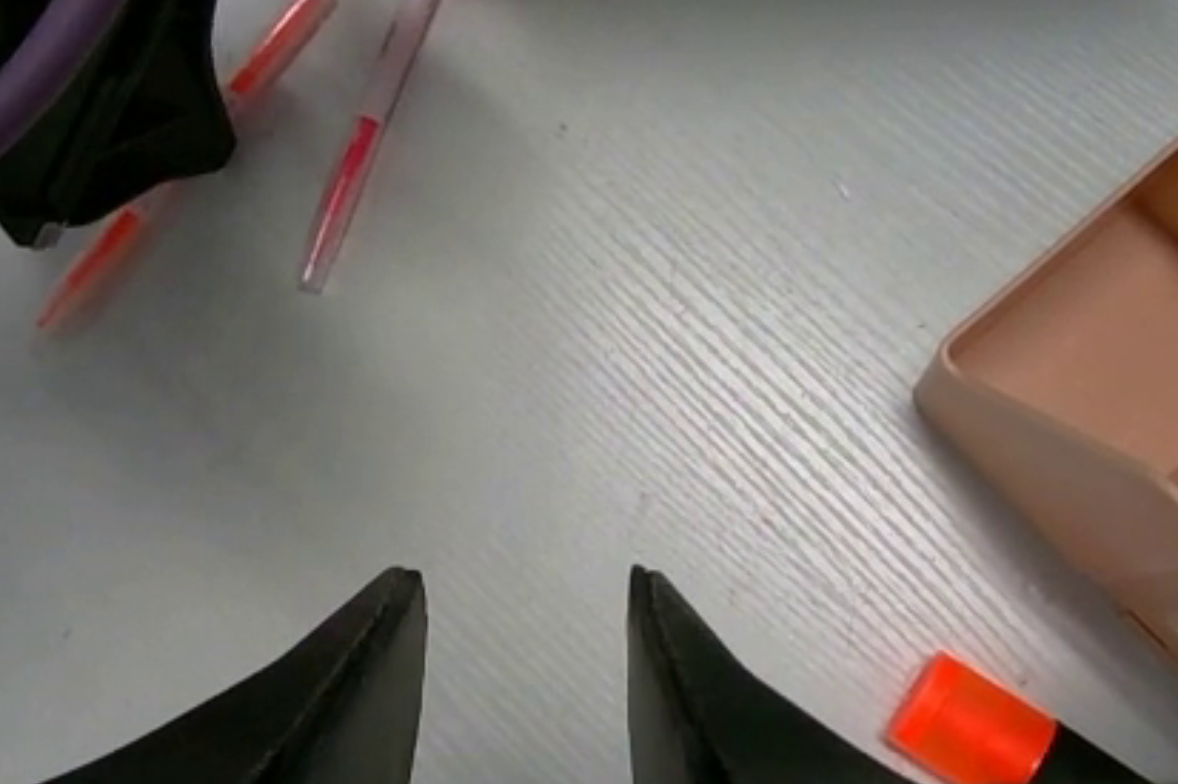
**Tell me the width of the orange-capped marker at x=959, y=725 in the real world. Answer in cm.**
3.4

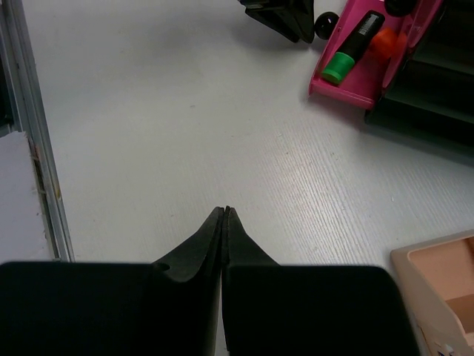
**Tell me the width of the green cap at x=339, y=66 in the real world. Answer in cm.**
2.4

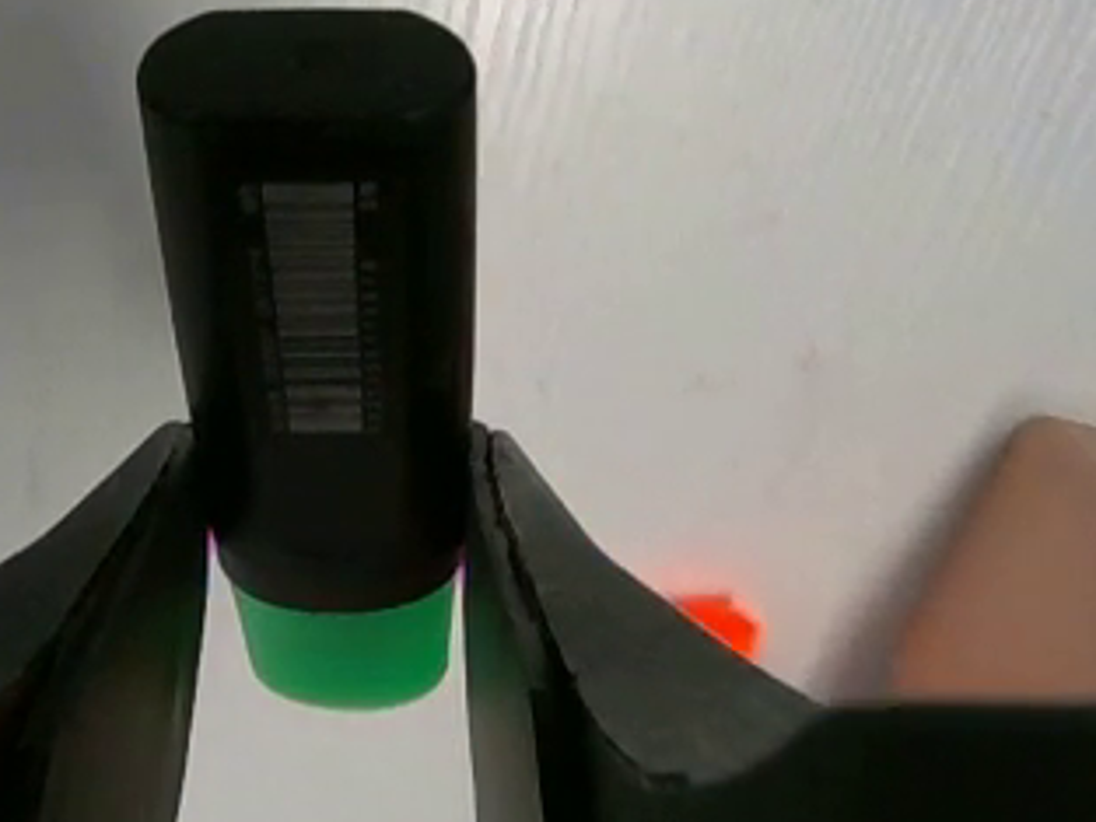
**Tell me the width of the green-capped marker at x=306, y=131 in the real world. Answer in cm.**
2.5

